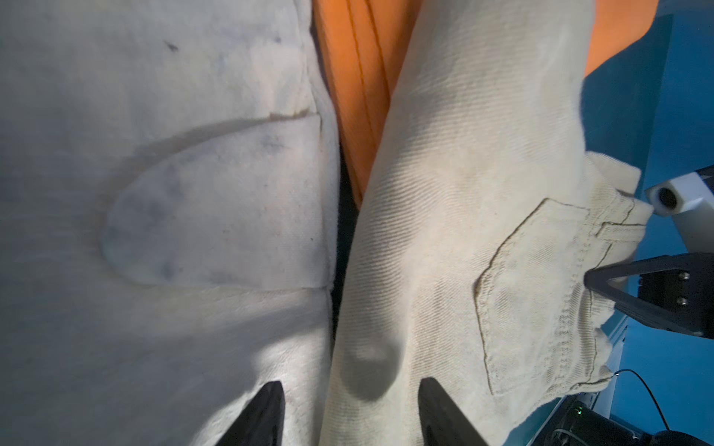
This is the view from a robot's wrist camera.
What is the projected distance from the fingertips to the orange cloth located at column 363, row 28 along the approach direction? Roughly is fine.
I'd say 5 centimeters.
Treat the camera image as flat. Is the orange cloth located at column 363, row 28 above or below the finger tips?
In the camera image, the orange cloth located at column 363, row 28 is above the finger tips.
